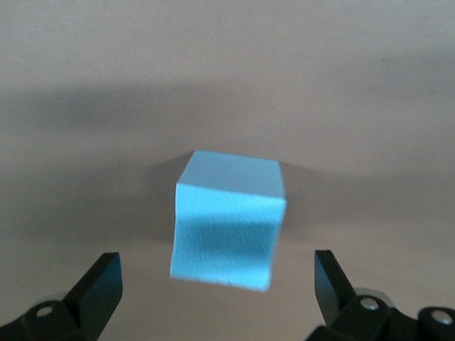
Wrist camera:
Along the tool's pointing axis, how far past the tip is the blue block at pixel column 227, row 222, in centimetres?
0.5 centimetres
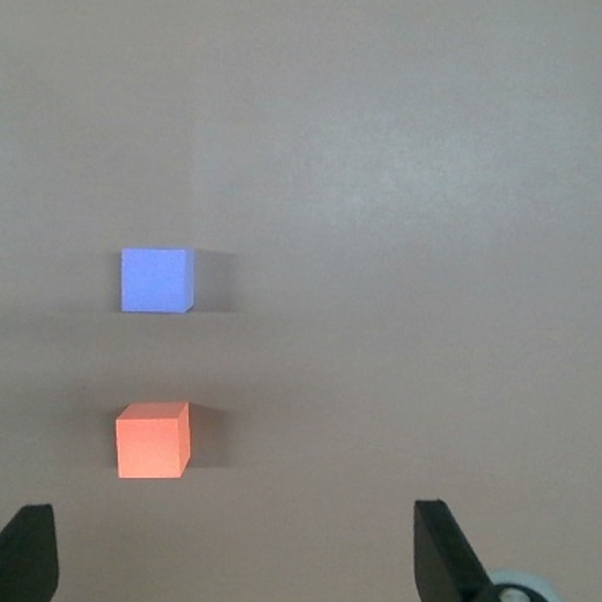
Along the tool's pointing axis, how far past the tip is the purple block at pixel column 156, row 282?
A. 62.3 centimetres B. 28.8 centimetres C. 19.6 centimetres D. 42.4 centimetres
D
